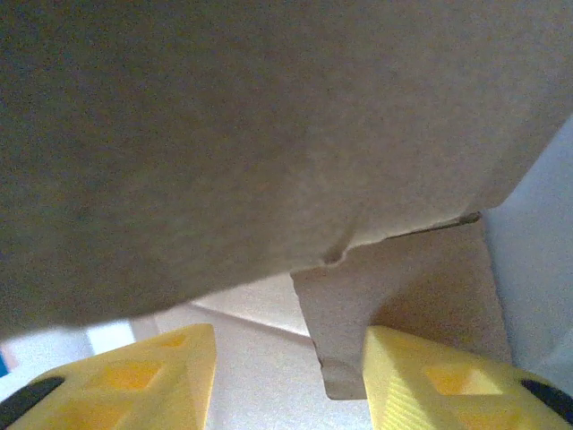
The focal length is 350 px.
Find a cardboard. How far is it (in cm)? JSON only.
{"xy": [423, 284], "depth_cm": 8.4}
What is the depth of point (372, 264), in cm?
8.8
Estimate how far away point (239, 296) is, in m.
0.17
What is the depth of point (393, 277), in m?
0.09
